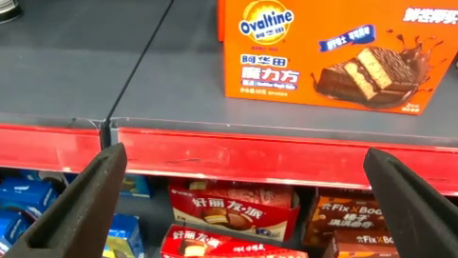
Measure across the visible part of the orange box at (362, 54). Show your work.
True span ≈ 16.9 cm
Opposite edges: (223, 54), (455, 54)
Apparent span = 455 − 223 = 232 px
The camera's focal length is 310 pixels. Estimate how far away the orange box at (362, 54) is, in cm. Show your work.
Depth = focal length × true span ÷ apparent span = 310 × 16.9 ÷ 232 = 22.6 cm
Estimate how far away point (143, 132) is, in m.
0.257
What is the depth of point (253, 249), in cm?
49.5
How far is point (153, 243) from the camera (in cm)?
62.7
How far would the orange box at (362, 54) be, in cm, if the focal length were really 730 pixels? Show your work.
Depth = focal length × true span ÷ apparent span = 730 × 16.9 ÷ 232 = 53.2 cm
